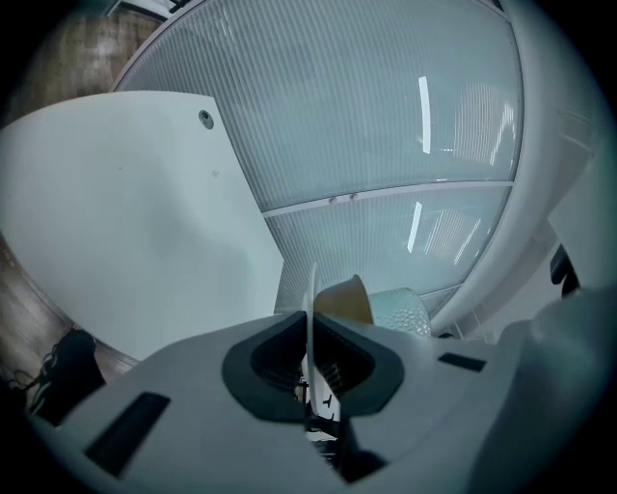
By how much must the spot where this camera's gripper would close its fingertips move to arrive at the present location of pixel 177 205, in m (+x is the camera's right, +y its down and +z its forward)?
(-0.277, -0.134, 0.124)

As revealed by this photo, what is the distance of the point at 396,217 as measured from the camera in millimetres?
693

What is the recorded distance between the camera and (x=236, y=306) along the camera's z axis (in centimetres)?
38.0

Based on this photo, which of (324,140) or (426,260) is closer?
(324,140)

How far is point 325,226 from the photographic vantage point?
0.75 meters

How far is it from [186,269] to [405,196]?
858 millimetres

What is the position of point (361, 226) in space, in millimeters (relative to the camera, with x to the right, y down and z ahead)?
(276, -100, 739)

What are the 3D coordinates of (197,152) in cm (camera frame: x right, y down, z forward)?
(-28.0, -23.2, 27.6)

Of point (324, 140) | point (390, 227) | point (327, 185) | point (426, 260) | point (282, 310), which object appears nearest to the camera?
point (324, 140)

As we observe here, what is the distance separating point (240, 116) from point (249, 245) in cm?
50.2

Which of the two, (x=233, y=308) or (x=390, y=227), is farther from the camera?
(x=390, y=227)

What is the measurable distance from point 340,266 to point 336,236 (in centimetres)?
24.8

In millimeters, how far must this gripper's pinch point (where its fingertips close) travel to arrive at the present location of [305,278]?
934

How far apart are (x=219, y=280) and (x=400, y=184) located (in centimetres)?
79.0

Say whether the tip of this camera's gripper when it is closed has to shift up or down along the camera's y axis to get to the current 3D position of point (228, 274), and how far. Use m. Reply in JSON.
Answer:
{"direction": "down", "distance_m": 0.029}

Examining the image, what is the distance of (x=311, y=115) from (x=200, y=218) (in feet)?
1.65

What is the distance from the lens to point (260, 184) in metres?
0.61

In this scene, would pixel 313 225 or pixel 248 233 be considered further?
pixel 313 225

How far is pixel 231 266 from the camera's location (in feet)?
1.28

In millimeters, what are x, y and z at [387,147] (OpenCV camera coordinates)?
(315, -395, 479)

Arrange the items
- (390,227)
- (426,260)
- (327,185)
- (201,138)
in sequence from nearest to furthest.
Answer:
(201,138)
(327,185)
(390,227)
(426,260)

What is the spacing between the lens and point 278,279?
2.292ft

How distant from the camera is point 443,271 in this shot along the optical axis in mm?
957

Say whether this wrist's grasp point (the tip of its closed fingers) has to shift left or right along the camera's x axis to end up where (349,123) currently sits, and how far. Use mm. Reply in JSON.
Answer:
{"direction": "right", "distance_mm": 143}

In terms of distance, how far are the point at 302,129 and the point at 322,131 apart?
0.08 metres

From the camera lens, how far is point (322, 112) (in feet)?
1.36

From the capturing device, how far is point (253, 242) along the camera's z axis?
52.2cm
